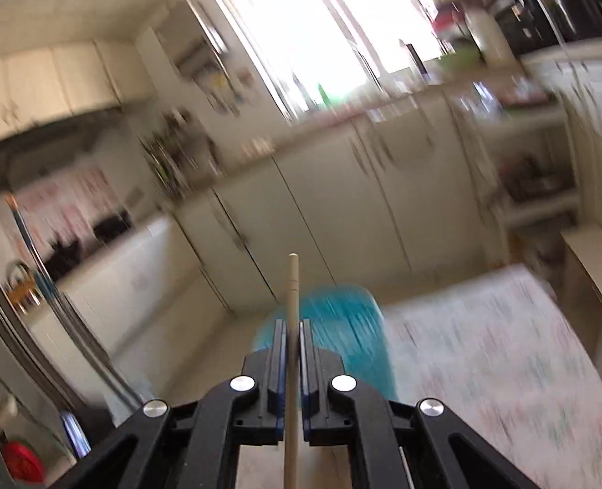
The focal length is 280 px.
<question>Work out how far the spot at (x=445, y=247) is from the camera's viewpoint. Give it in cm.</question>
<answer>108.7 centimeters.</answer>
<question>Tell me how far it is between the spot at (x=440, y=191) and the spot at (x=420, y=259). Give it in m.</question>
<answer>0.320 meters.</answer>
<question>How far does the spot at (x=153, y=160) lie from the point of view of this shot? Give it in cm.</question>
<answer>184.6 centimeters.</answer>
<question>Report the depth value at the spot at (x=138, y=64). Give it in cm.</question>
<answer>156.0 centimeters.</answer>
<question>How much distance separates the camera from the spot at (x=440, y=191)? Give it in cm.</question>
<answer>98.6 centimeters.</answer>
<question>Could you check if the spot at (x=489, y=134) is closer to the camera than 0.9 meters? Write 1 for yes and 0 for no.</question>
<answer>1</answer>
